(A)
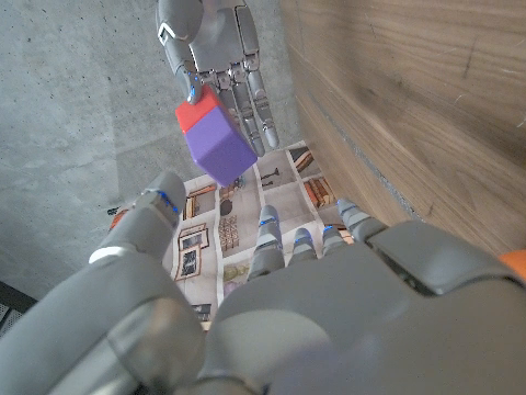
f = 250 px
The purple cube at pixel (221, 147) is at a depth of 19.7 cm.
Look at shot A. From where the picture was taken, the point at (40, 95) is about 85.4 cm away.
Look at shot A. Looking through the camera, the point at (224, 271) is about 68.6 cm away.
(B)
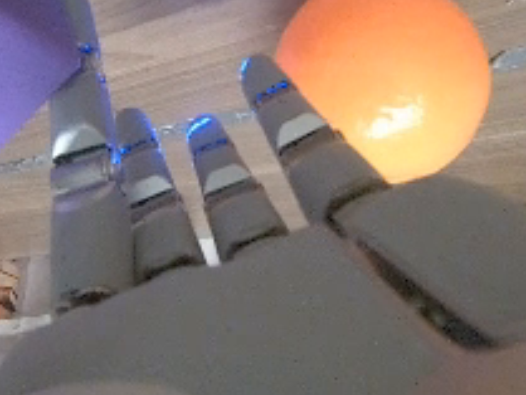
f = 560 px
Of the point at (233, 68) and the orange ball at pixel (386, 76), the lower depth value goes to the orange ball at pixel (386, 76).
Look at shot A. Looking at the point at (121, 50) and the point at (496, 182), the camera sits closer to the point at (496, 182).
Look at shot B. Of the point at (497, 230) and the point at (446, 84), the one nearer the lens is the point at (497, 230).
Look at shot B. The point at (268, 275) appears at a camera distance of 7.5 cm.
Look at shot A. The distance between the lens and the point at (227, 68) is 30.9 cm.
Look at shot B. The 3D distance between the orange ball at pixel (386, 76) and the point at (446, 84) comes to 2.0 cm.
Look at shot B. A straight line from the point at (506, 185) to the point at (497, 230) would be 41.2 cm long.
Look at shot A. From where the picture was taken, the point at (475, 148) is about 19.4 cm away.
